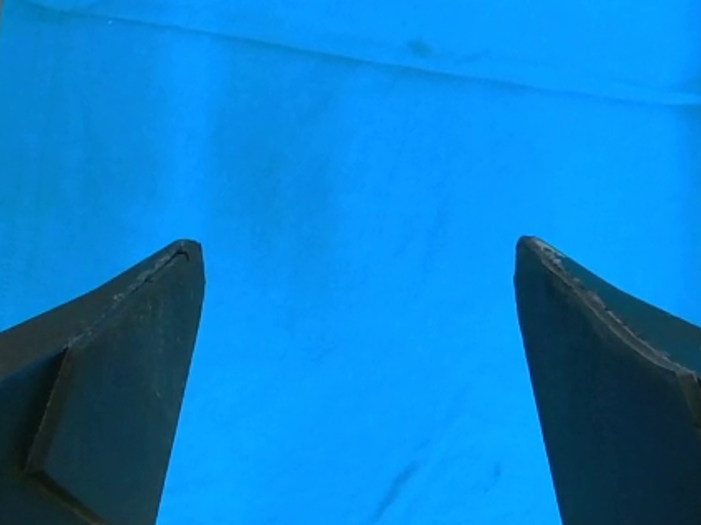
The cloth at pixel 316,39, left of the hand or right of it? Left.
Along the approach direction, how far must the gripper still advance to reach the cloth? Roughly 5.7 inches.
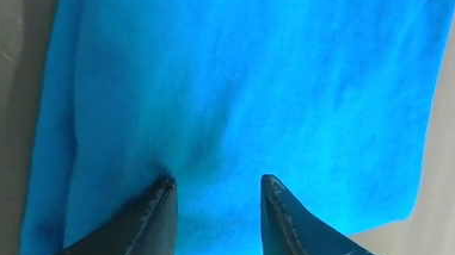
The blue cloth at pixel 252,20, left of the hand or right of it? Right.
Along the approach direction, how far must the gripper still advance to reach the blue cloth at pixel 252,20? Roughly 1.6 inches.
